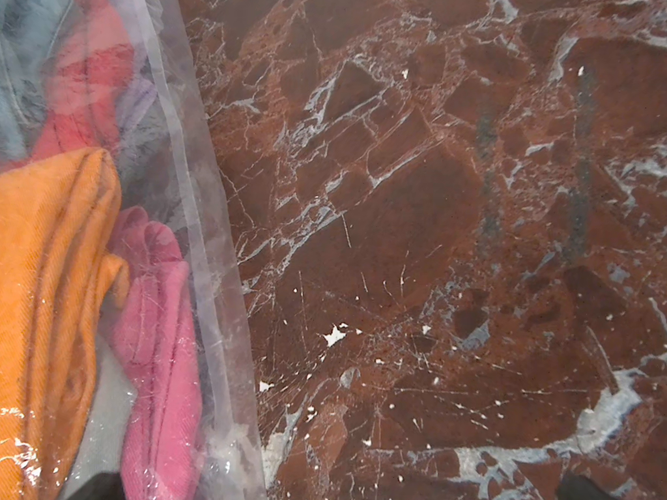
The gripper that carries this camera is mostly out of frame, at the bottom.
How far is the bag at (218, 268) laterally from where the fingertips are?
0.079 meters to the left

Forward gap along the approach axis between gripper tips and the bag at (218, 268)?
0.190 meters

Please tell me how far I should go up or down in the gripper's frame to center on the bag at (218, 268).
0.057 meters down

